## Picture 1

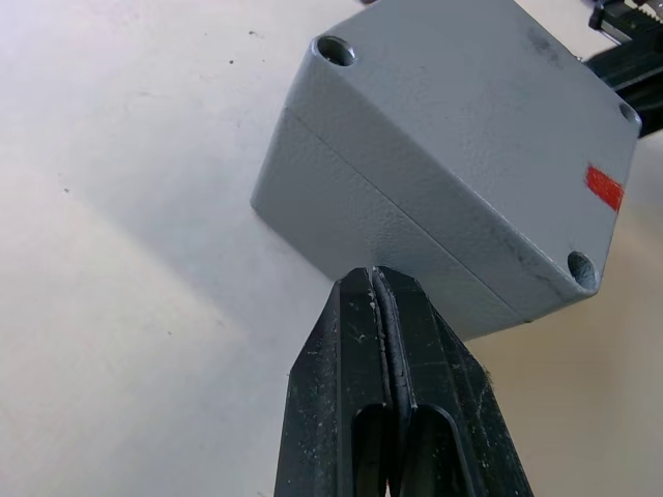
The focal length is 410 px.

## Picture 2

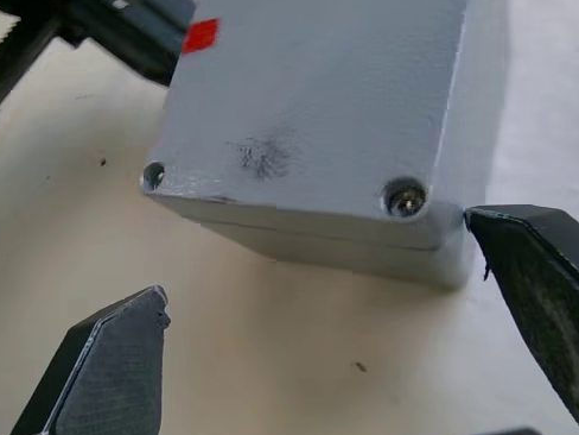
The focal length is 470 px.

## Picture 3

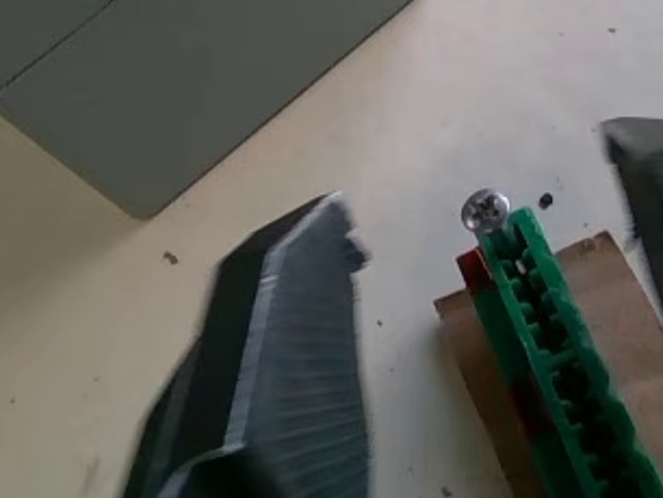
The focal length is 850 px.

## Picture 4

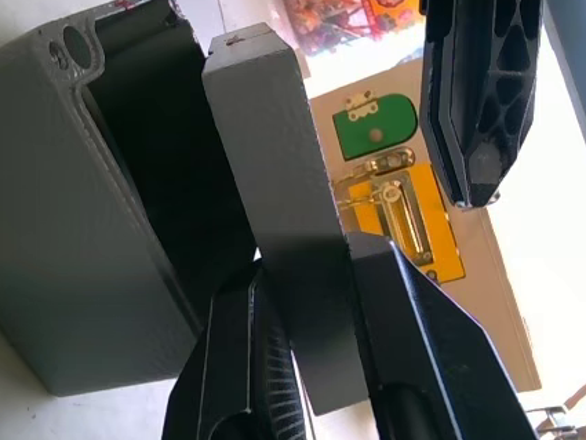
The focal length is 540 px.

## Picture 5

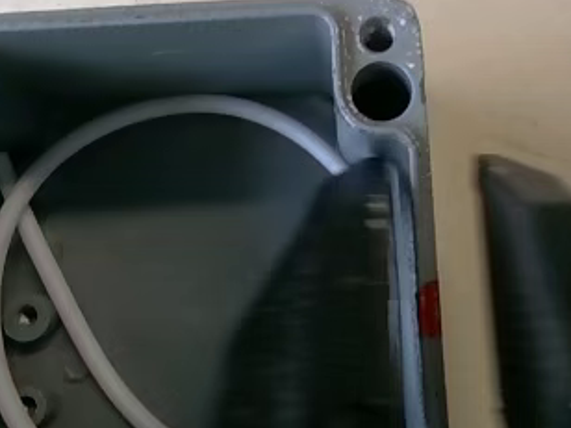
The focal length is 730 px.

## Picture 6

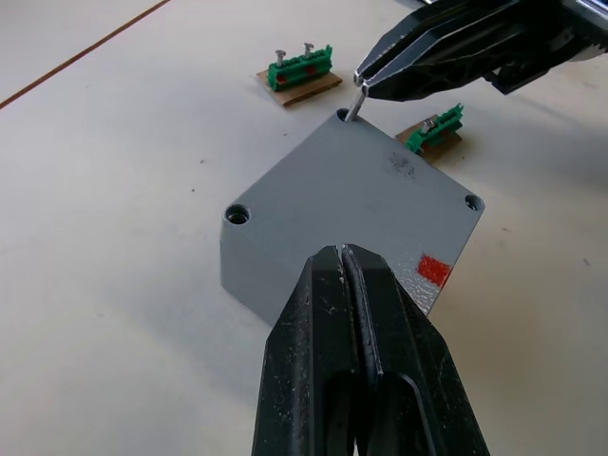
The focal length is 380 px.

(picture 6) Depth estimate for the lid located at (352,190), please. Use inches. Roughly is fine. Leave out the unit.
5
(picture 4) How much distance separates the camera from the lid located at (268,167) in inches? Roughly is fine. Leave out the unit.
3
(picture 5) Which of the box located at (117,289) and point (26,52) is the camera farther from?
box located at (117,289)
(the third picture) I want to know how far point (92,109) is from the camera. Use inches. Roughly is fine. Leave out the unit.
6
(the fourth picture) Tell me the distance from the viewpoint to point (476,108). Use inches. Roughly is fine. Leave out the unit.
6
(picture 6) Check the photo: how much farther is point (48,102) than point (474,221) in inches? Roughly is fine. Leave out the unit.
2
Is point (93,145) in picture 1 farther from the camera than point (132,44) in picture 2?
No.
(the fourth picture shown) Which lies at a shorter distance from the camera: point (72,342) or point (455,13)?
point (72,342)
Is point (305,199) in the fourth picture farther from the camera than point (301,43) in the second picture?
No.
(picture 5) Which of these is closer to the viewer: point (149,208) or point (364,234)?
point (364,234)
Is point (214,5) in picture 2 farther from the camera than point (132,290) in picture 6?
No.
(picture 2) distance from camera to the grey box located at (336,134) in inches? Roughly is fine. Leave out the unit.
4
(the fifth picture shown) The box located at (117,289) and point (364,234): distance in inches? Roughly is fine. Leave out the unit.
2
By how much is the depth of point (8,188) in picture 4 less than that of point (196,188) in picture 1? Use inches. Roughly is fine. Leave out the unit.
1
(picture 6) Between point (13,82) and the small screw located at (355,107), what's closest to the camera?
small screw located at (355,107)
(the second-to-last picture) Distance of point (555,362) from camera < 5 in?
Yes.
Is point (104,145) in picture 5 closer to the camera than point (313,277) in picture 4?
No.
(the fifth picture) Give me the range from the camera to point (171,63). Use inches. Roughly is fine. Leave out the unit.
4
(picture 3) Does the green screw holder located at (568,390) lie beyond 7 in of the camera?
No.
